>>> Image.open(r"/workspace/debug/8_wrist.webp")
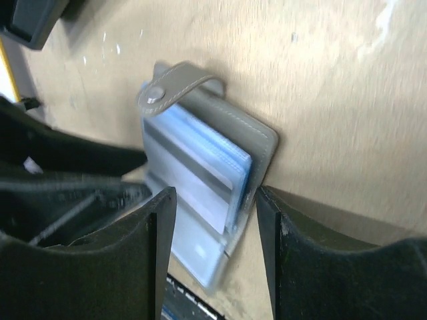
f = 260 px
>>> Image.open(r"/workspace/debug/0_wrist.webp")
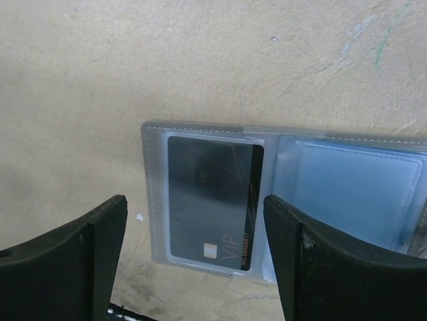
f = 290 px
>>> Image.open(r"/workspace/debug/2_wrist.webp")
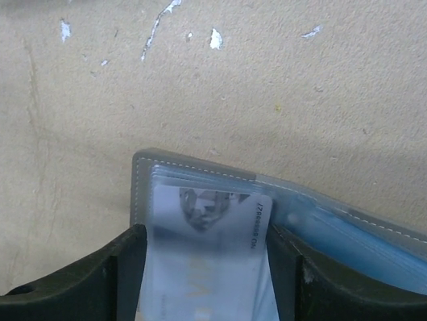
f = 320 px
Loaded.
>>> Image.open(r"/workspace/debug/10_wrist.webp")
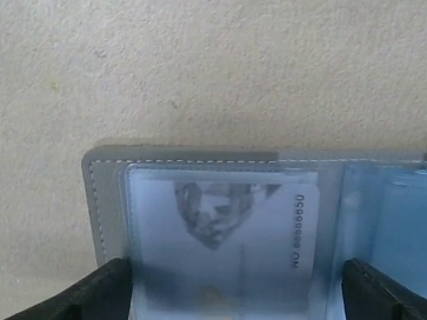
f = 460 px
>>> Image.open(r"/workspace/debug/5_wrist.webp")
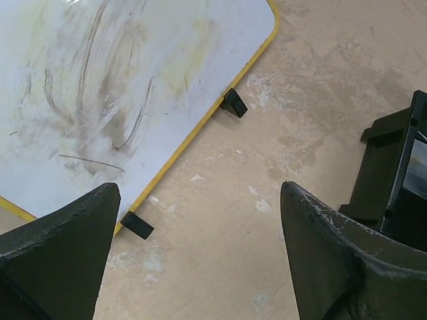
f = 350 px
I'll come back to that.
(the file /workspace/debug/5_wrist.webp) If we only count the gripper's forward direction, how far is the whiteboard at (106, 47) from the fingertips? 14.7 centimeters
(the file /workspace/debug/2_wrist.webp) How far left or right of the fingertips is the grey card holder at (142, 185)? Left 3.3 centimeters
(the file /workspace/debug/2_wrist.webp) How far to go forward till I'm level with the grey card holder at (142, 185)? 2.5 centimeters
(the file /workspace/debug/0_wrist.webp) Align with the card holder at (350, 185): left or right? Right
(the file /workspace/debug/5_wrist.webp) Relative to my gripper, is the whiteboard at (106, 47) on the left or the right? Left
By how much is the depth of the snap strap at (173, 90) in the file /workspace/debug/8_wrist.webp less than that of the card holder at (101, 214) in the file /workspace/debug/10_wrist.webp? 2.2 centimeters
